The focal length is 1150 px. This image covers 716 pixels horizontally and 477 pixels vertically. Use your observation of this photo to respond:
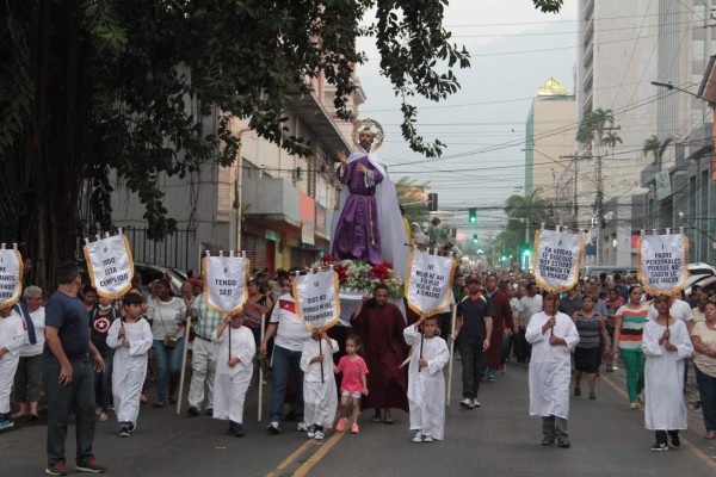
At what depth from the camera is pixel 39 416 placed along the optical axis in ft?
48.4

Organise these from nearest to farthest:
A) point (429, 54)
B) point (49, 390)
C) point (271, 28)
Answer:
point (49, 390), point (271, 28), point (429, 54)

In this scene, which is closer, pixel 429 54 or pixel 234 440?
pixel 234 440

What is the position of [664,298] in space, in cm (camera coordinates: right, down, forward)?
(336, 66, 1264)

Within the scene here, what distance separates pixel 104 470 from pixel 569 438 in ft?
18.0

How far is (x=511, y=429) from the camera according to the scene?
45.2ft

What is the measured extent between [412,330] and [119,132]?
6.77 metres

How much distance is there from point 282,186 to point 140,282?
15.6m

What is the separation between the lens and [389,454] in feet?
37.8

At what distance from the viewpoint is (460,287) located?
80.1ft

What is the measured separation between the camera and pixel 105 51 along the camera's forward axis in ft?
51.6

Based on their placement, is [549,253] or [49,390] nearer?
[49,390]

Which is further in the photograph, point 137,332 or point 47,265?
point 47,265

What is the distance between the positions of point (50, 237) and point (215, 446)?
19.8ft

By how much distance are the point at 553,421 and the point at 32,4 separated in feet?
29.8

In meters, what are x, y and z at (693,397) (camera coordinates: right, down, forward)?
(5.41, 2.56, 18.53)

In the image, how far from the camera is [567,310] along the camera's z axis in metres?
19.0

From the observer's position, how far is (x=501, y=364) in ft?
69.7

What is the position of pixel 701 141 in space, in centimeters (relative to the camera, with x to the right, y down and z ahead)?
(1379, -391, 4628)

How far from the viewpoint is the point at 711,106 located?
46.7 metres

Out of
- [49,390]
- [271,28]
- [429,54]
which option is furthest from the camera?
[429,54]

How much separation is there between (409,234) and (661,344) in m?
6.09

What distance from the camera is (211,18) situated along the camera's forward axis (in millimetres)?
15344
